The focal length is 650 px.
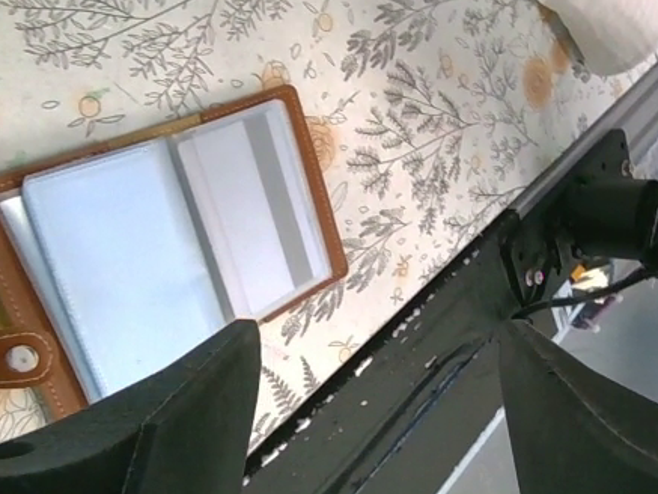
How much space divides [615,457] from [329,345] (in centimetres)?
28.5

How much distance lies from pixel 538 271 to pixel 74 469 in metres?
0.437

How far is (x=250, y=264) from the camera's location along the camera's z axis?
306 mm

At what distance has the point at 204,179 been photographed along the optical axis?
0.937ft

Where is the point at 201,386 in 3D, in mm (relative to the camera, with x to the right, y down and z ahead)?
(-20, 22, 103)

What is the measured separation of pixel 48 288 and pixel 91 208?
0.033 meters

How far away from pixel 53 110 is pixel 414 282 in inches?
8.81

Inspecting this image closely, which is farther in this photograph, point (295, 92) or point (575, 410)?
point (295, 92)

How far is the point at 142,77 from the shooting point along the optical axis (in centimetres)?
27.5

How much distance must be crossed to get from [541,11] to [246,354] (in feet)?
1.383

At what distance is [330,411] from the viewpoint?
1.177 ft

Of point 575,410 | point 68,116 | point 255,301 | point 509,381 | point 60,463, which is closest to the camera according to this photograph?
point 60,463

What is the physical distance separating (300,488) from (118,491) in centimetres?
29.6

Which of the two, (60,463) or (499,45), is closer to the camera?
(60,463)

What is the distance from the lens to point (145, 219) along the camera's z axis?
0.270m

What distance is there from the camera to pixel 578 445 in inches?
3.39

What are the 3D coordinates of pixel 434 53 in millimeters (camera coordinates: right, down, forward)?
(65, -119, 392)

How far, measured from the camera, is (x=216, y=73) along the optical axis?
296 millimetres

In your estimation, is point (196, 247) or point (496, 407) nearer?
point (196, 247)

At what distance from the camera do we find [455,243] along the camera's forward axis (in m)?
0.420

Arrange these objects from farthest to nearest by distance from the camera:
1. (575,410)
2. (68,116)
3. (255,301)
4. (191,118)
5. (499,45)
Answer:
(499,45), (255,301), (191,118), (68,116), (575,410)

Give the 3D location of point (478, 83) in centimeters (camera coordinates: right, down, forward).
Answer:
(10.0, -10.9, 42.3)

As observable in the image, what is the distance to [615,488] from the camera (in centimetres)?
7.2
